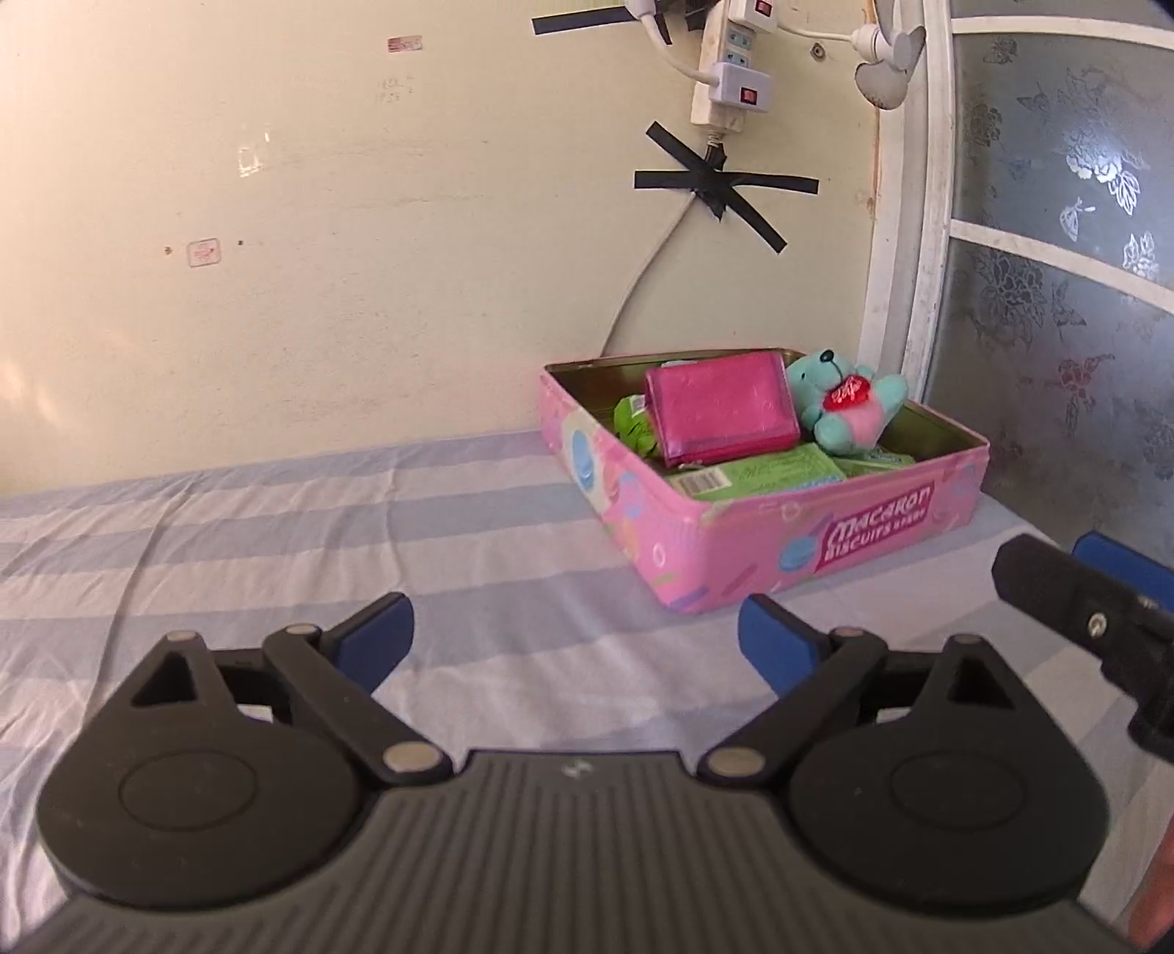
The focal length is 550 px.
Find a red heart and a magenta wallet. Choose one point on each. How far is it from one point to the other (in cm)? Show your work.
Red heart: pixel (843, 399), depth ≈ 37.4 cm
Magenta wallet: pixel (716, 415), depth ≈ 35.7 cm
Difference across the image ≈ 10.8 cm
Depth difference = 37.4 - 35.7 = 1.7 cm
Total distance = sqrt(difference across the image^2 + depth difference^2) = sqrt(10.8^2 + 1.7^2) = 10.9 cm
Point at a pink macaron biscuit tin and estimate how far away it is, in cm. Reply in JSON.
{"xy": [800, 547], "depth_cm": 30.3}
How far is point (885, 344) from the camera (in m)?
0.613
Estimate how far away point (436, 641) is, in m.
0.281
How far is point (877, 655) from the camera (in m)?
0.080
